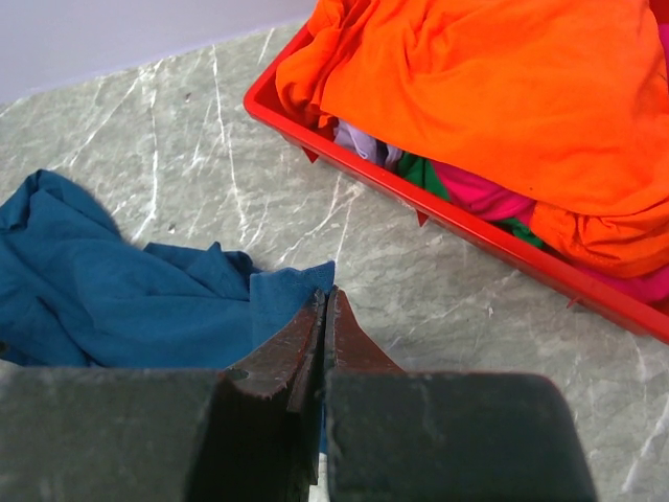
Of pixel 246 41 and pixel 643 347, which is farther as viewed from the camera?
pixel 246 41

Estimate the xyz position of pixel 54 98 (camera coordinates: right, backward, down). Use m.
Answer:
(-0.452, -0.638, -0.235)

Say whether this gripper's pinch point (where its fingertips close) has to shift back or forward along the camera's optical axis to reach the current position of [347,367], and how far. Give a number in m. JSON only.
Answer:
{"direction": "back", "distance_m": 0.070}

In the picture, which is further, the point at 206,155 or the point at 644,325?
the point at 206,155

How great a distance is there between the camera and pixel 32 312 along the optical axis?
19.45 inches

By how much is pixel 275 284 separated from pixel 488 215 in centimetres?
24.6

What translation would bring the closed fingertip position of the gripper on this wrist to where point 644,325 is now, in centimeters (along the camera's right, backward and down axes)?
(20.0, -11.3, 3.1)

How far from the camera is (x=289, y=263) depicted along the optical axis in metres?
0.431

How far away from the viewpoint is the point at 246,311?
35.8cm

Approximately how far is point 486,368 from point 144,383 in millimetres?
355

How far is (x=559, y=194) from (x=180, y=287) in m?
0.344

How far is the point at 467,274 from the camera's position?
1.247 ft

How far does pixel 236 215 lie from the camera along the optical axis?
1.540 ft

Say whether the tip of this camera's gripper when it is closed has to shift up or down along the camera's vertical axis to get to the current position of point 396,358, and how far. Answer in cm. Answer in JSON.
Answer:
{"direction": "down", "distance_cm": 8.0}

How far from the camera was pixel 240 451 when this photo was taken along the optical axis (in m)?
0.042

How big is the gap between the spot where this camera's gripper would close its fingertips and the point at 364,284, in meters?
0.254

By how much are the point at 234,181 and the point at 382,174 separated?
0.701 ft

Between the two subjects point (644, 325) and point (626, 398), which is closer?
point (644, 325)

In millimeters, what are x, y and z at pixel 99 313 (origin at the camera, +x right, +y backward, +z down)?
(-244, -409, 64)

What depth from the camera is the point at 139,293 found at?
1.316ft

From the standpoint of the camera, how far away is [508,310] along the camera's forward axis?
0.360m

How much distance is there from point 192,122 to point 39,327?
31.2 cm

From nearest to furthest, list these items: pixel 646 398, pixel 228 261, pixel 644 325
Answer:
pixel 644 325 < pixel 646 398 < pixel 228 261

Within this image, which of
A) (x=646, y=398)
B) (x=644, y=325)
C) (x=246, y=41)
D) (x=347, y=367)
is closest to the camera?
(x=347, y=367)

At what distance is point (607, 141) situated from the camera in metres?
0.302

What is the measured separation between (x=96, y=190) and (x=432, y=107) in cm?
45.2

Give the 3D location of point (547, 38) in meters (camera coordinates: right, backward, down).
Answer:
(0.168, -0.334, -0.173)
